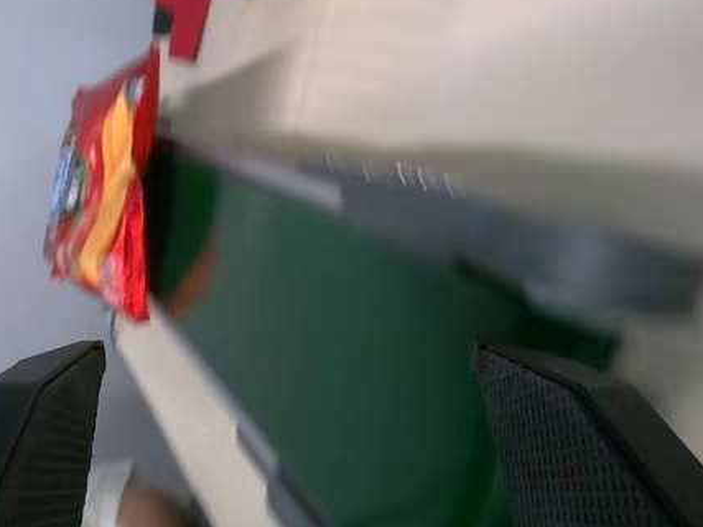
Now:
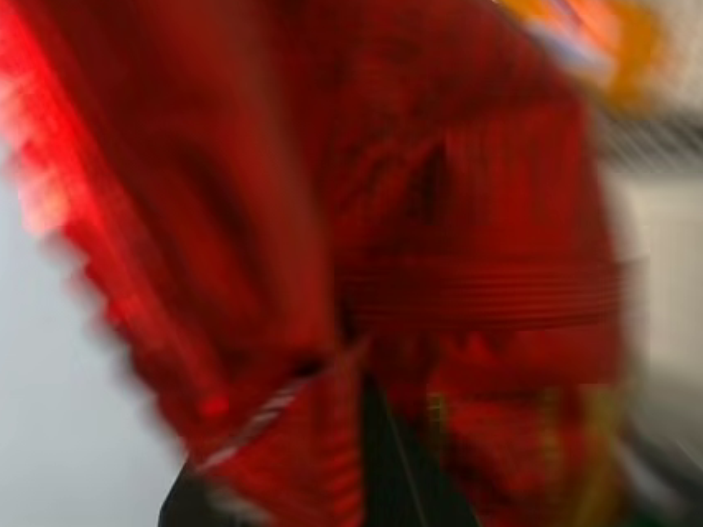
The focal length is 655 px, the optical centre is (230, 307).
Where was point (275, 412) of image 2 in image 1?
moved
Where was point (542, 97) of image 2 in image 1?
moved
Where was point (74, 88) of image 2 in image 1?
moved
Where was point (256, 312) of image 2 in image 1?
moved
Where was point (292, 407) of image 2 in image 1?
moved
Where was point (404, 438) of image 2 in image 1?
on the gripper
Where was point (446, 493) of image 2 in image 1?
on the gripper
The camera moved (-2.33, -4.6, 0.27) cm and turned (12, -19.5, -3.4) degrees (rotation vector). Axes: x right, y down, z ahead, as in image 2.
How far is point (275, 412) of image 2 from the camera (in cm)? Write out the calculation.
Match in image 1: it moved, so can't triangulate
Estimated depth ~ 6.5 cm
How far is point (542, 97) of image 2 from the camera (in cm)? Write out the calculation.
Match in image 1: it moved, so can't triangulate
Estimated depth ~ 10.0 cm
